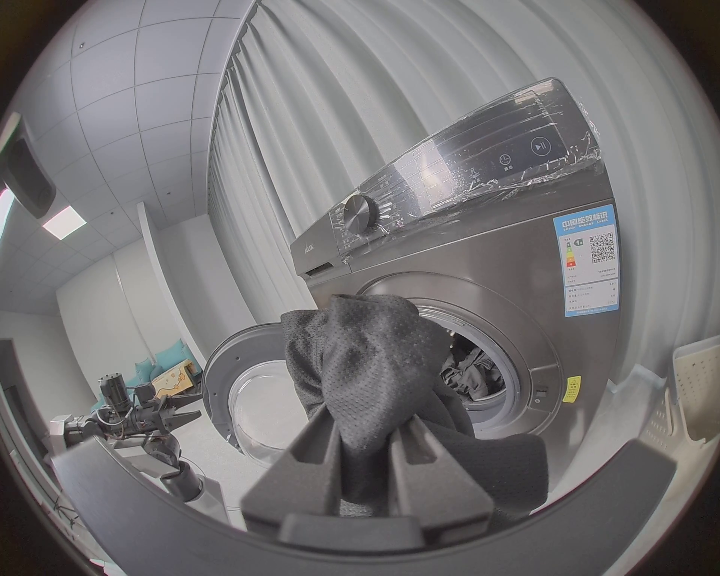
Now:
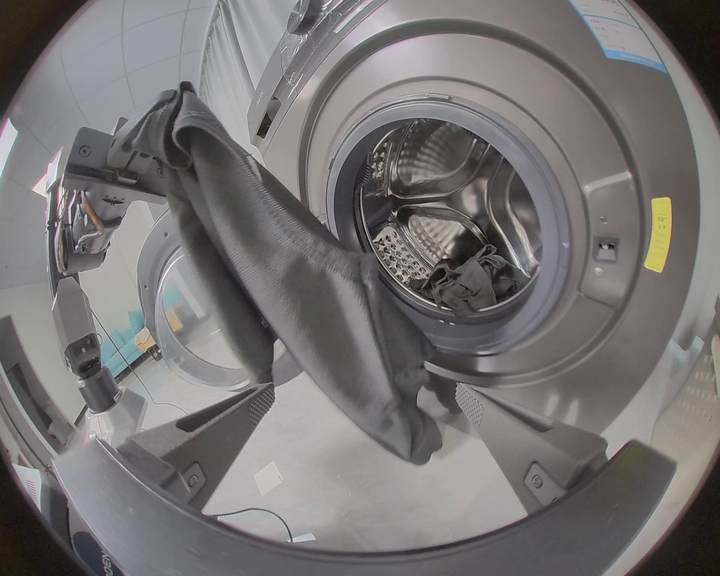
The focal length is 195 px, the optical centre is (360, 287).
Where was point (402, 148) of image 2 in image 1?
hidden
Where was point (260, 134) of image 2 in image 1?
[309, 273]
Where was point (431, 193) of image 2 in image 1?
hidden
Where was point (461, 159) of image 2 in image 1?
hidden
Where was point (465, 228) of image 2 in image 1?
hidden
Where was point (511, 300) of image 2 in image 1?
[496, 395]
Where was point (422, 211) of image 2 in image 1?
hidden
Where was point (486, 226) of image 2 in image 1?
hidden
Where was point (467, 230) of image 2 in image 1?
hidden
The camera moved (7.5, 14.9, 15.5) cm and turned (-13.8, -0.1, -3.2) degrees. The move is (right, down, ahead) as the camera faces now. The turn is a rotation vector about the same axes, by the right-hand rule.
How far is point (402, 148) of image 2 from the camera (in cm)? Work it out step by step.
Same point in image 1: hidden, so can't triangulate
Estimated depth ~ 42.7 cm
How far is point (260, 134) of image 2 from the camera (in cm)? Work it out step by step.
Same point in image 1: (309, 273)
Lens distortion: too large to triangulate
Estimated depth ~ 29.9 cm
